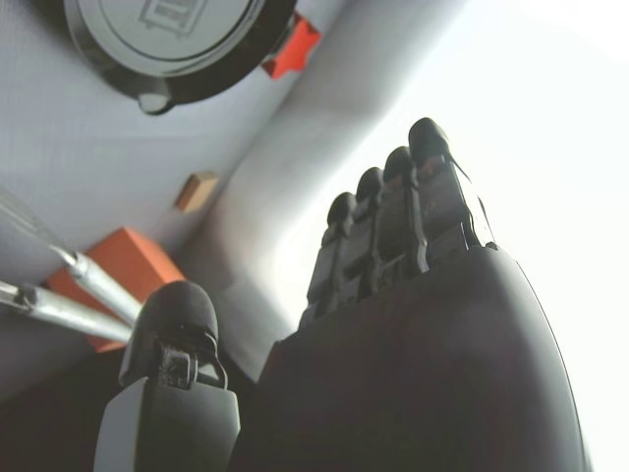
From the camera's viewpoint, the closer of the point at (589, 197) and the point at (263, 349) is the point at (589, 197).
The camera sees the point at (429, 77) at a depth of 334 millimetres.
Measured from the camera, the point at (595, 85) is 296 millimetres away.
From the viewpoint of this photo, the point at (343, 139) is 385 millimetres away.
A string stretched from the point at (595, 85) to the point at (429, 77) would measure 151 millimetres.
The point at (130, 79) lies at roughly 207 millimetres from the camera.
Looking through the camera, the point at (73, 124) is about 220 millimetres away.
